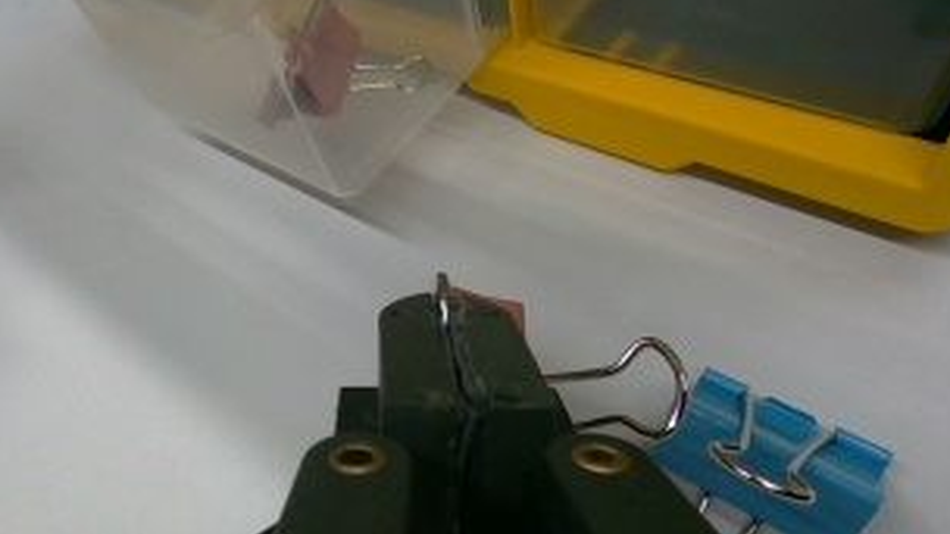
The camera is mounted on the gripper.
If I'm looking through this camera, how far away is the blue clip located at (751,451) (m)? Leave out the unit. 0.141
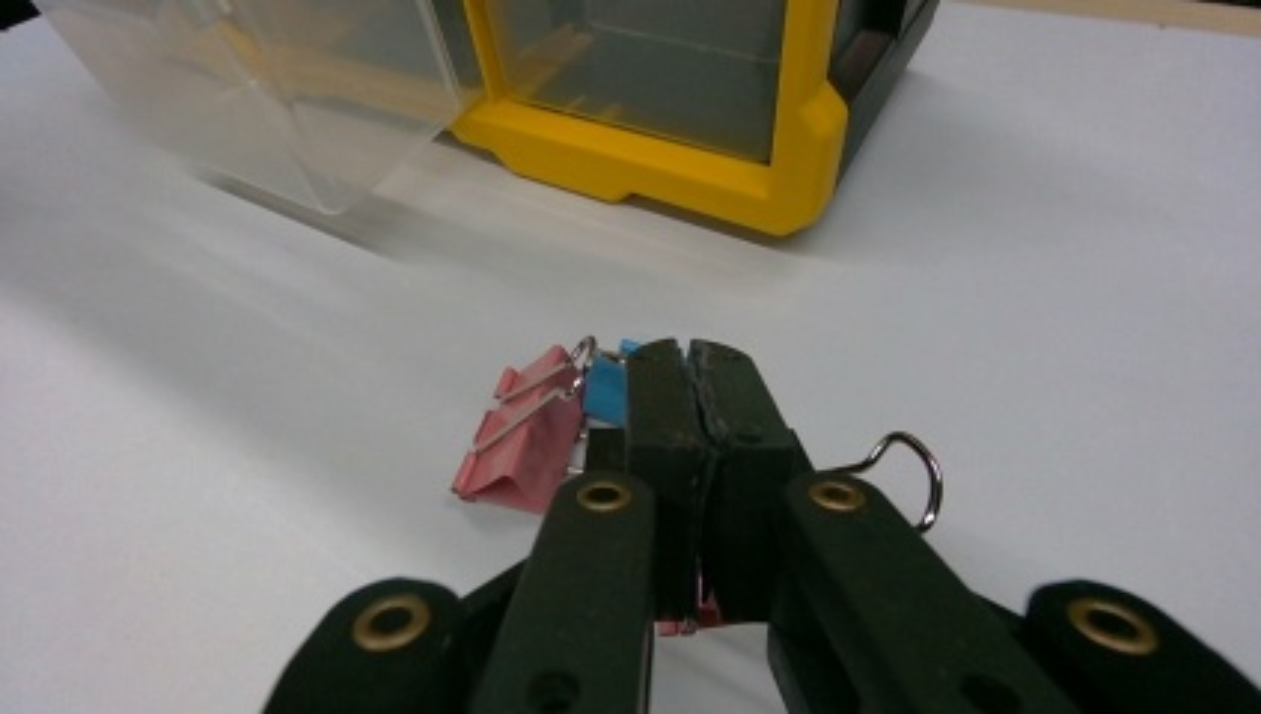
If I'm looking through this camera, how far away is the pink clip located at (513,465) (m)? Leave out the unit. 0.156
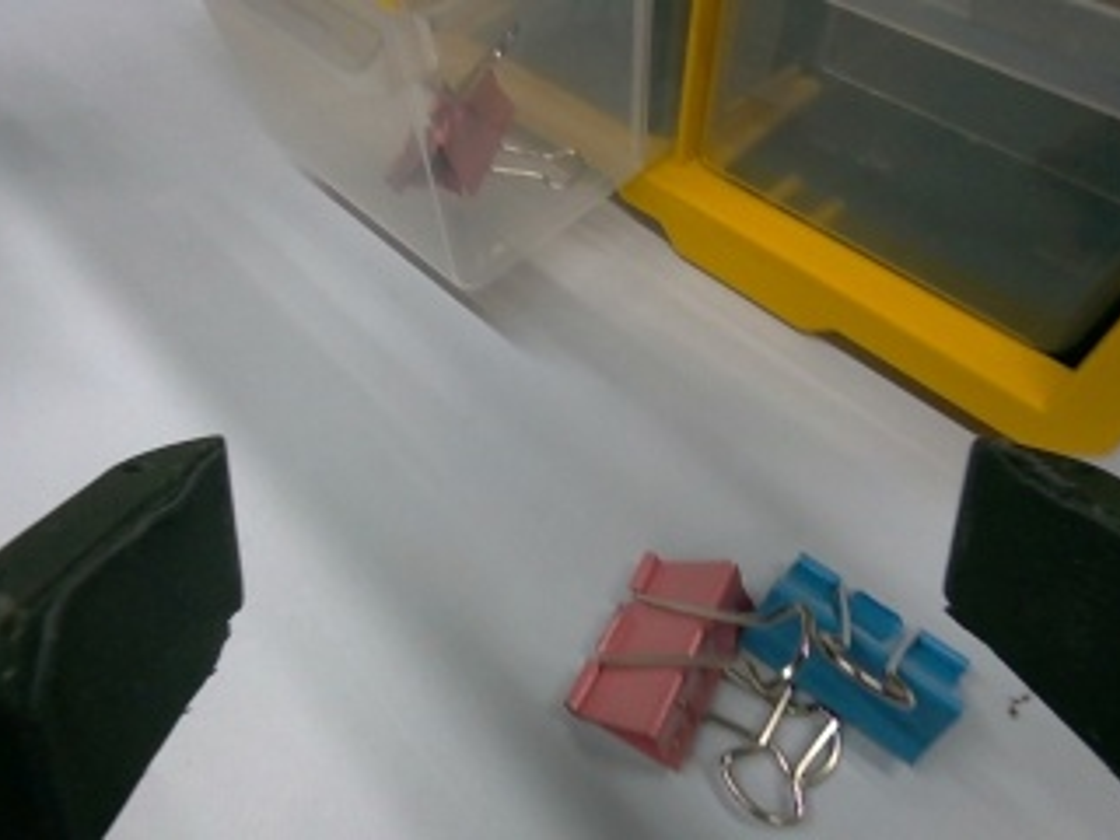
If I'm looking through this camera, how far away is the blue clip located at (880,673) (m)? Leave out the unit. 0.153
